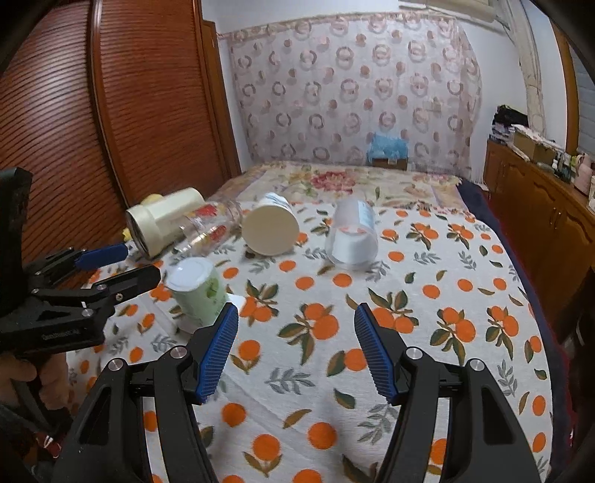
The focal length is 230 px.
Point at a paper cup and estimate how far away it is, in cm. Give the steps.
Location: (271, 227)
Opposite edges: (251, 250), (291, 207)
Size in pixels = √((291 − 251)² + (250 − 207)²) = 59 px
Physical size ≈ 7.5 cm
Distance from the camera = focal length × physical size / size in pixels = 230 × 7.5 / 59 = 29.2 cm
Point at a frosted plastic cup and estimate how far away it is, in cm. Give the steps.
Location: (352, 242)
Opposite edges: (345, 269), (364, 201)
Size in pixels = √((364 − 345)² + (269 − 201)²) = 71 px
Physical size ≈ 8.7 cm
Distance from the camera = focal length × physical size / size in pixels = 230 × 8.7 / 71 = 28.2 cm
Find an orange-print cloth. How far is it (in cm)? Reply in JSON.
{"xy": [296, 409], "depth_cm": 14.2}
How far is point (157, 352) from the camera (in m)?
0.19
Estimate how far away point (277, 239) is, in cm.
28.8
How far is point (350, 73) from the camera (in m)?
1.50
